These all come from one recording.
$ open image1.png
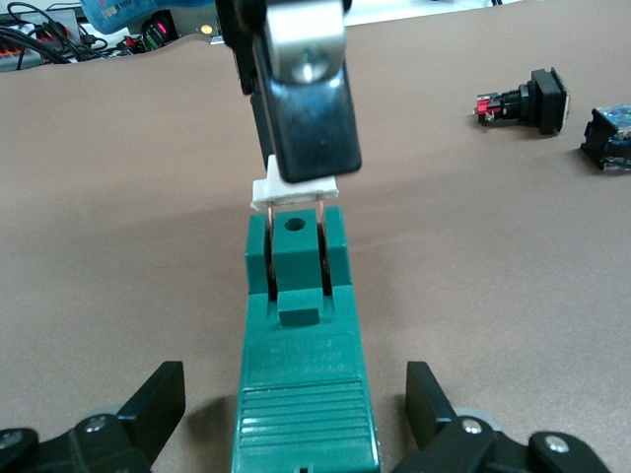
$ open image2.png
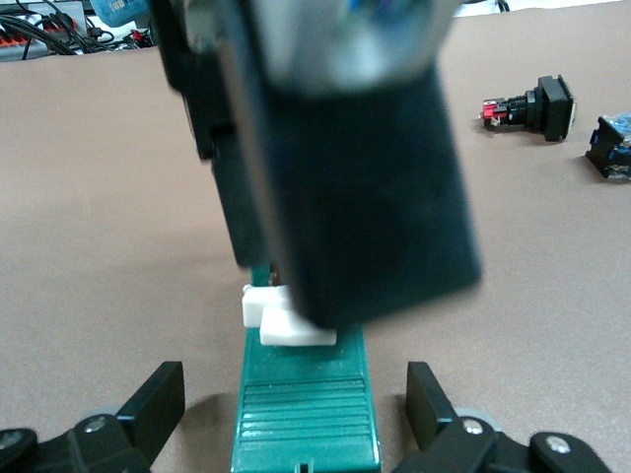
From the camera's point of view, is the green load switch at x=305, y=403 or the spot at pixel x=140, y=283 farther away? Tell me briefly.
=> My answer is the spot at pixel x=140, y=283.
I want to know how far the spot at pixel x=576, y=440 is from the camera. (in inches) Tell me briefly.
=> About 3.8in.
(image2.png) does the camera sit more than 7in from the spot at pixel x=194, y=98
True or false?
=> False.
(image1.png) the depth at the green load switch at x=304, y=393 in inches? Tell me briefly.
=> The depth is 4.7in.
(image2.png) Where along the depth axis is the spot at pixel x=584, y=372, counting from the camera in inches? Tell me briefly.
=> It's 6.0in away.
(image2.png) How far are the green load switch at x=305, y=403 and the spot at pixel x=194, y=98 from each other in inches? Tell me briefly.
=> 4.1in
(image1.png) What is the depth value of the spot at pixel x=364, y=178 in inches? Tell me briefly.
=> Looks like 10.6in.
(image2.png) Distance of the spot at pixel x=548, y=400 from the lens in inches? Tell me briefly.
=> 5.7in or so.
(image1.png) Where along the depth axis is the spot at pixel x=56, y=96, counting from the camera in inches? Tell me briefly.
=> Estimated at 19.0in.
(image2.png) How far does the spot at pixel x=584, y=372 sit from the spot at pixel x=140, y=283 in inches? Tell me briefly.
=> My estimate is 8.4in.
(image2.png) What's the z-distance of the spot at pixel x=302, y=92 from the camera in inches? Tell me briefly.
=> The spot at pixel x=302, y=92 sits about 3.3in away.
